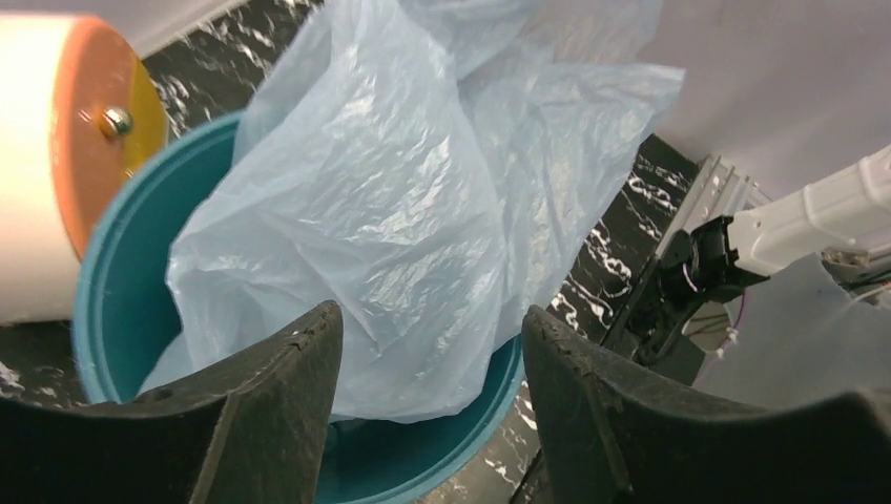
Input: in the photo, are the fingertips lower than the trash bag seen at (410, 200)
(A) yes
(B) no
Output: A
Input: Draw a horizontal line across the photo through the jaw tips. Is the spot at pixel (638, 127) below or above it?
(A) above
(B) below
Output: A
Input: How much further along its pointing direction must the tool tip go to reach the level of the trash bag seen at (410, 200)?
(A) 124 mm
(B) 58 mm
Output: B
